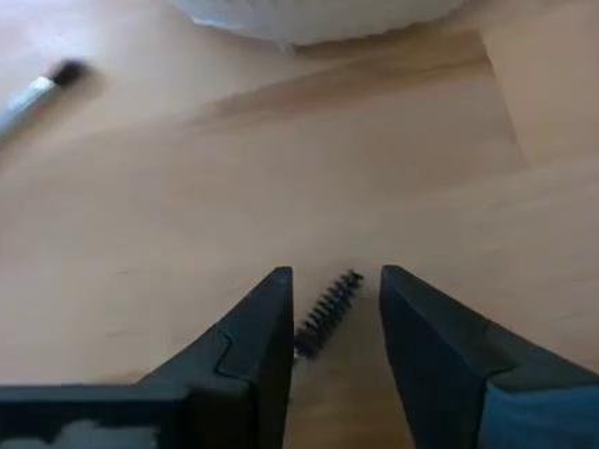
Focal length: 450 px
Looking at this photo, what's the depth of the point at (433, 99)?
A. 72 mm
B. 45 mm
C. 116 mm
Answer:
C. 116 mm
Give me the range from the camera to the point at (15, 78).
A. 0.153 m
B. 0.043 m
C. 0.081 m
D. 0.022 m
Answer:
A. 0.153 m
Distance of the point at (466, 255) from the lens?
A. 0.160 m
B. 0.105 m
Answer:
B. 0.105 m
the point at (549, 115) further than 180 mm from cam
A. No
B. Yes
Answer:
A. No
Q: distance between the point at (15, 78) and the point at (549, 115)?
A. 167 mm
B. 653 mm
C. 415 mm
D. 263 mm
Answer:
A. 167 mm
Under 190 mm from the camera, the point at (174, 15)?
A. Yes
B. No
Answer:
A. Yes
